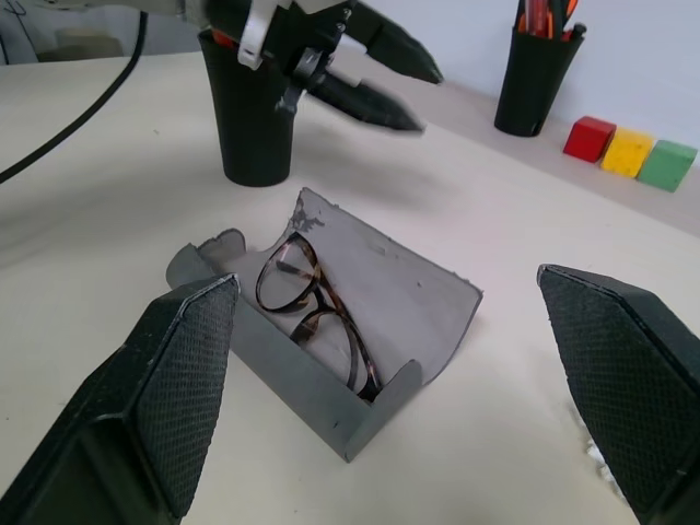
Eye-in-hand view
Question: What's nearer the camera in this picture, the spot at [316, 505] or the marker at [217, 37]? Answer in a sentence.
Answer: The spot at [316, 505] is in front.

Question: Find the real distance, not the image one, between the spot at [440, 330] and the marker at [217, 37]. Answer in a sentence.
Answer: I'd say 242 millimeters.

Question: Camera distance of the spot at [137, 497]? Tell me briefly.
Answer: About 61 millimeters from the camera.

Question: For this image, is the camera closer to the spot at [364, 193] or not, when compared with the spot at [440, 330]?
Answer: No

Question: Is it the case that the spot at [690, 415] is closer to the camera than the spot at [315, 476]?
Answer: Yes

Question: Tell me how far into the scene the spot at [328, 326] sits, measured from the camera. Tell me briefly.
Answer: 242 millimeters, roughly.

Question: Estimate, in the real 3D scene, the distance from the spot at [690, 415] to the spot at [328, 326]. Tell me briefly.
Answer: Straight line: 193 millimeters.

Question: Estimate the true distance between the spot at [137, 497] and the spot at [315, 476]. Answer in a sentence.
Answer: They're about 135 millimeters apart.

